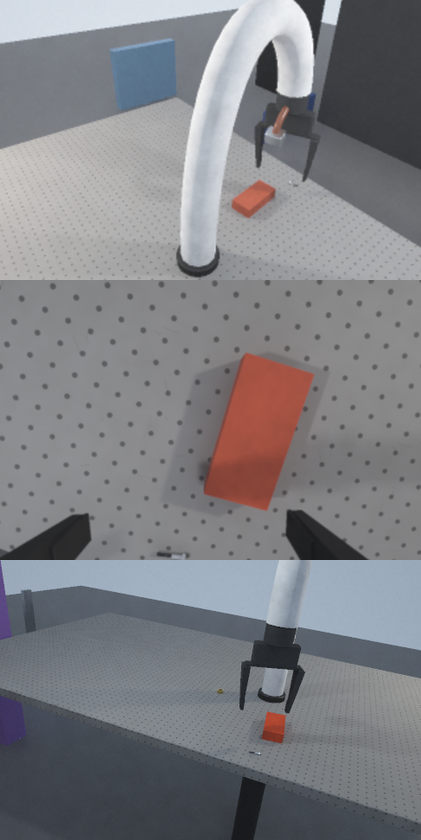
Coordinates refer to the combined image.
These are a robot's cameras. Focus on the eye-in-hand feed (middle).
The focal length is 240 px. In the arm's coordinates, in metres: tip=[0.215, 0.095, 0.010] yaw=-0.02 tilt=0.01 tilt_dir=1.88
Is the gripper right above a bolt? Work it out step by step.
Bolt: pixel (172, 555)
Where the gripper would land: (196, 478)
Gap right in the picture ≈ -0.023 m
Gap up in the picture ≈ -0.071 m
Picture right, in the arm's axes = (cos(yaw), sin(yaw)) = (cos(-0.02), sin(-0.02)) = (1.000, -0.020)
Picture up, in the arm's axes = (-sin(yaw), cos(yaw)) = (0.020, 1.000)
Move = gap right × picture right + gap up × picture up = -0.023 × (1.000, -0.020) + (-0.071) × (0.020, 1.000) = (-0.024, -0.071) m
New position = tip + move = (0.215, 0.095) + (-0.024, -0.071) = (0.191, 0.024) m
Distance to move = √((-0.024)² + (-0.071)²) = 0.075 m
Lined up (within 0.02 m)? 0.075 ≥ 0.02, so no
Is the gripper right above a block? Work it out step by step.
Block: pixel (256, 431)
Where the gripper would land: (196, 478)
Gap right in the picture ≈ 0.048 m
Gap up in the picture ≈ 0.046 m
Picture right, in the arm's axes = (cos(yaw), sin(yaw)) = (cos(-0.02), sin(-0.02)) = (1.000, -0.020)
Picture up, in the arm's axes = (-sin(yaw), cos(yaw)) = (0.020, 1.000)
Move = gap right × picture right + gap up × picture up = 0.048 × (1.000, -0.020) + 0.046 × (0.020, 1.000) = (0.049, 0.045) m
New position = tip + move = (0.215, 0.095) + (0.049, 0.045) = (0.264, 0.140) m
Distance to move = √(0.049² + 0.045²) = 0.067 m
Lined up (within 0.02 m)? 0.067 ≥ 0.02, so no
